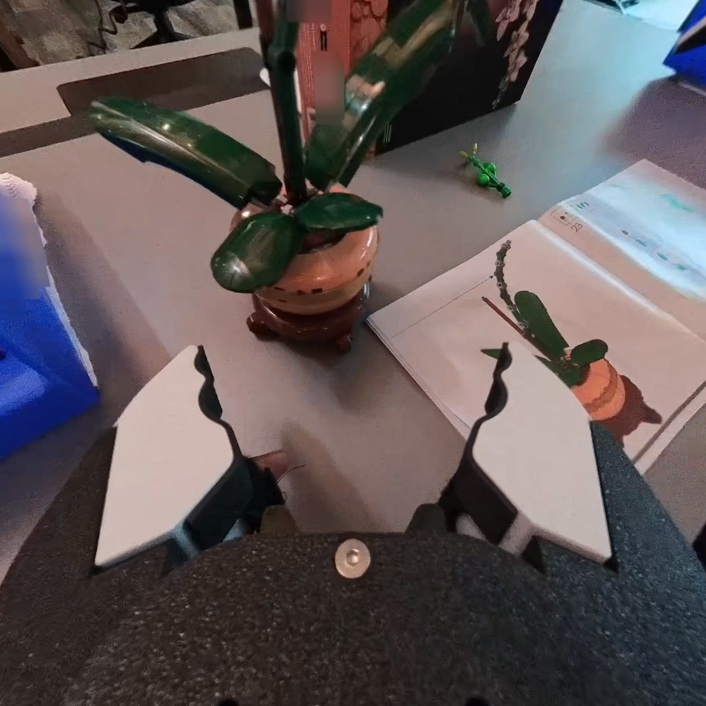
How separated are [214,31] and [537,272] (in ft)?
10.389

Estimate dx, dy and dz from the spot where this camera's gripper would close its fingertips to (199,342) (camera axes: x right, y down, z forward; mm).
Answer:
(-104, 1, 57)

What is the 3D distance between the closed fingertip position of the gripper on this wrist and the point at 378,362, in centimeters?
5.9

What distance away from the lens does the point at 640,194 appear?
0.298 metres

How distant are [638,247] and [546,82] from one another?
1.059ft

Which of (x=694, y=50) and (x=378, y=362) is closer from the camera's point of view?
(x=378, y=362)

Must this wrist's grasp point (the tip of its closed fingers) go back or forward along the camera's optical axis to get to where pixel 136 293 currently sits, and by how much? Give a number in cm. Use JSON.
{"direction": "forward", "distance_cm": 7.4}

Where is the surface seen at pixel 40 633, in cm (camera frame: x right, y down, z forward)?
(-4.8, 4.3, 4.5)

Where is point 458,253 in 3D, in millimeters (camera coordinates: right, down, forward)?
(89, -84, 250)

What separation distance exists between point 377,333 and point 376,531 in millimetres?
120

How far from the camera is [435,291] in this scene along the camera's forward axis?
9.02 inches

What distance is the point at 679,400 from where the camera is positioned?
19.3 cm

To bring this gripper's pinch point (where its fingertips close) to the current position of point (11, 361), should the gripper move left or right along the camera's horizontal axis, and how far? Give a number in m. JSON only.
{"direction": "left", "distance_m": 0.212}

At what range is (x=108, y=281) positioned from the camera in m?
0.222

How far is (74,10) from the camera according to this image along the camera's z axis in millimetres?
2187

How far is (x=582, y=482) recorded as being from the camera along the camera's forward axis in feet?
0.213

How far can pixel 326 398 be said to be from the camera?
0.185 meters

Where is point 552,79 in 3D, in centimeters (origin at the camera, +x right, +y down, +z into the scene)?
(28.2, -38.5, 41.7)

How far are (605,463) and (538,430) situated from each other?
14 millimetres

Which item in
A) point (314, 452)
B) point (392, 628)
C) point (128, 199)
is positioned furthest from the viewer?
point (128, 199)

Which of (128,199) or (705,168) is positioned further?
(705,168)

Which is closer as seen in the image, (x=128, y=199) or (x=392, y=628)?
(x=392, y=628)

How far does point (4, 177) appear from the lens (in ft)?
0.864

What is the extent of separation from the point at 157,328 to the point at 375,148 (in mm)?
269

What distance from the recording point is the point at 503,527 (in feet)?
0.206

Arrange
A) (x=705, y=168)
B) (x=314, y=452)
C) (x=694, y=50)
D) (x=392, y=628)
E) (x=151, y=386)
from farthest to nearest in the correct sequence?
(x=694, y=50)
(x=705, y=168)
(x=314, y=452)
(x=151, y=386)
(x=392, y=628)

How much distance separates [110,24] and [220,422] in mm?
3442
